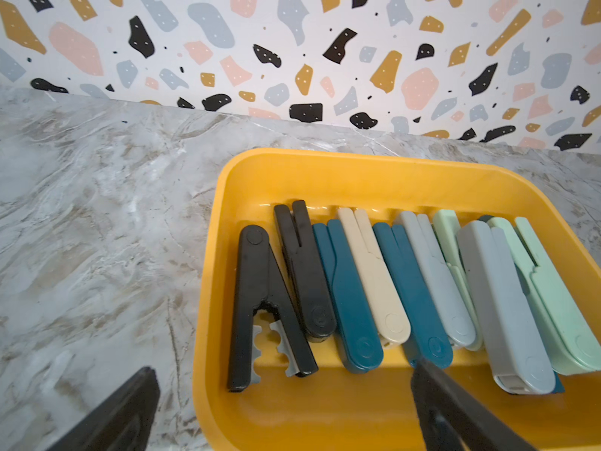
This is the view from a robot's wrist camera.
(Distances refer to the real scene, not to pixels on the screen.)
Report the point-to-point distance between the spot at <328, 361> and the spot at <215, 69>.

37.6 cm.

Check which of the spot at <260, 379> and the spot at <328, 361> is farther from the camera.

The spot at <328, 361>.

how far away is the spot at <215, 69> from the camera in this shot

35.7 cm.

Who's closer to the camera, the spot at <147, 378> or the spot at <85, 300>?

The spot at <147, 378>.

